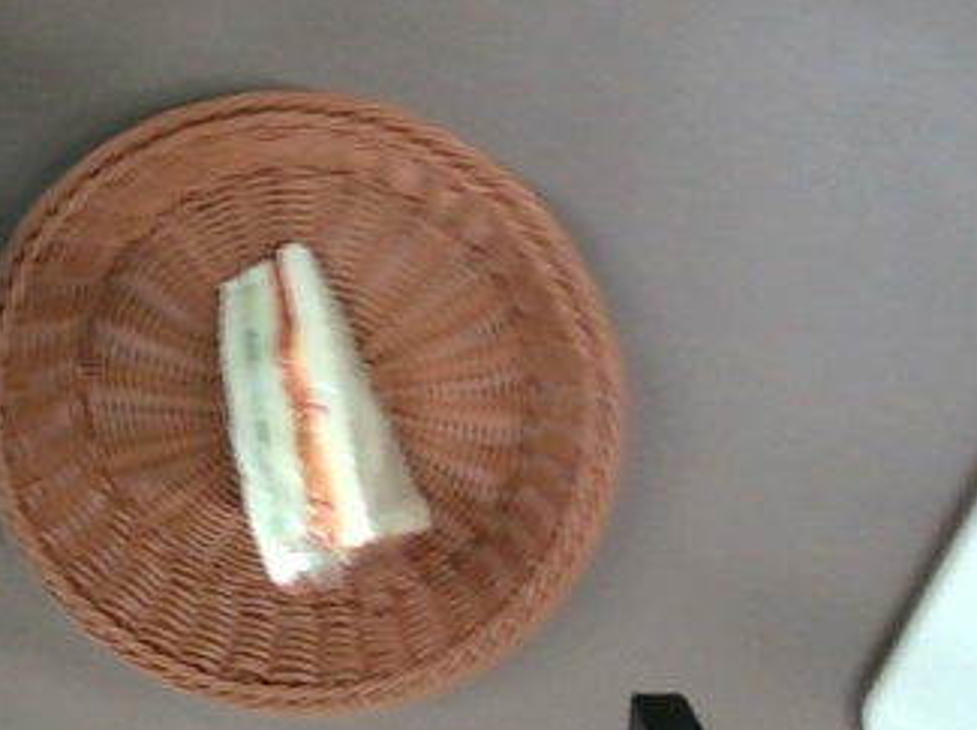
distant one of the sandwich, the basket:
The basket.
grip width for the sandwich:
65 mm.
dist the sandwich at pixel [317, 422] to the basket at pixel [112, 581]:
165 mm.
